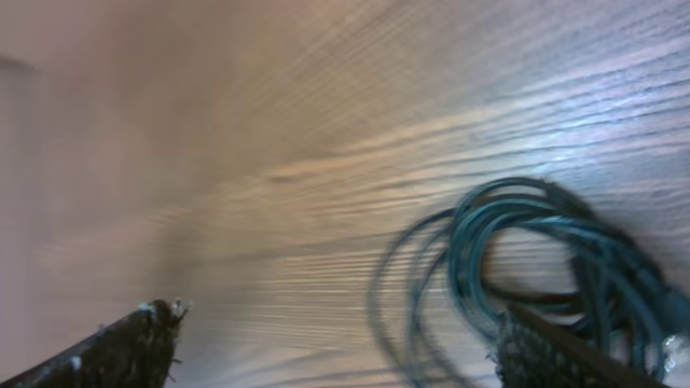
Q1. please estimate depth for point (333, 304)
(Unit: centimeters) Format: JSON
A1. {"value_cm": 29}

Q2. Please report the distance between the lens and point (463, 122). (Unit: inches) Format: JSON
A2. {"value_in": 9}

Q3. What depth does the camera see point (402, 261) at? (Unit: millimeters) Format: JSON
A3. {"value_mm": 255}

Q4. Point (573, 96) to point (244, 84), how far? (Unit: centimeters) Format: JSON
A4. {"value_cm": 28}

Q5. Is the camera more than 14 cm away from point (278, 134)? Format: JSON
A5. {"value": true}

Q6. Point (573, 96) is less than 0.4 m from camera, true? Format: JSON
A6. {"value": true}

